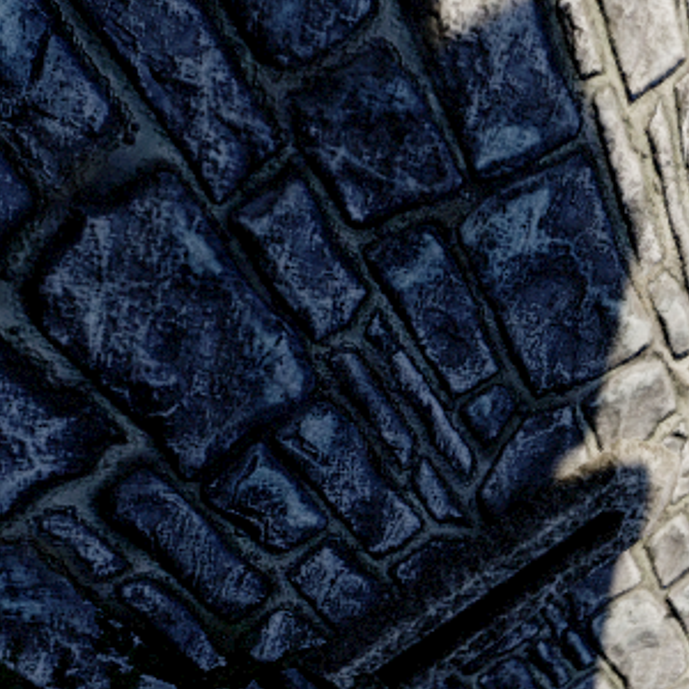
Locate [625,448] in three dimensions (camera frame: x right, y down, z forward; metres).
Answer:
(1.70, 0.63, 4.16)

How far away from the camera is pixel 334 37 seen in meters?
3.15

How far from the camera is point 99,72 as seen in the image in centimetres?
304

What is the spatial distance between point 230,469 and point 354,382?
73 cm

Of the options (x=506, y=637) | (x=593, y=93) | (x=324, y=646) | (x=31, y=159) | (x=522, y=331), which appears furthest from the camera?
(x=506, y=637)

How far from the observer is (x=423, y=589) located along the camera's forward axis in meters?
4.13

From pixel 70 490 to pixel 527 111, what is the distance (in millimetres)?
2662

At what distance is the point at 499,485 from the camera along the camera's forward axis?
4.07 meters

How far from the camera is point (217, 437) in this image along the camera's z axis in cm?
359

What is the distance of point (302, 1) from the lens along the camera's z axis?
10.1 feet

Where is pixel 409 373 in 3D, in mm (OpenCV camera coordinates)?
(346, 155, 3708)

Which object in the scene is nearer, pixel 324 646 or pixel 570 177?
pixel 570 177

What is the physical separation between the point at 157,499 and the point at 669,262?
2.89 meters

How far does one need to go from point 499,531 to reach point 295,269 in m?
1.93

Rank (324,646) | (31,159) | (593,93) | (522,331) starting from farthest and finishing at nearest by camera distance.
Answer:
(324,646), (522,331), (593,93), (31,159)

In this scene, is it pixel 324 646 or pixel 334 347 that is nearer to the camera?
pixel 334 347

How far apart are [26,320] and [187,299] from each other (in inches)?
23.6

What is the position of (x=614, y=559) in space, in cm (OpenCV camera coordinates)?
(179, 142, 450)

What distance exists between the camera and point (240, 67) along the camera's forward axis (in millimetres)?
3121

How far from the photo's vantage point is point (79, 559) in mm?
3636

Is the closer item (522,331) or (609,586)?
(522,331)

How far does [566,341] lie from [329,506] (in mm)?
1538

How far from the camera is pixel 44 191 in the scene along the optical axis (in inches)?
123
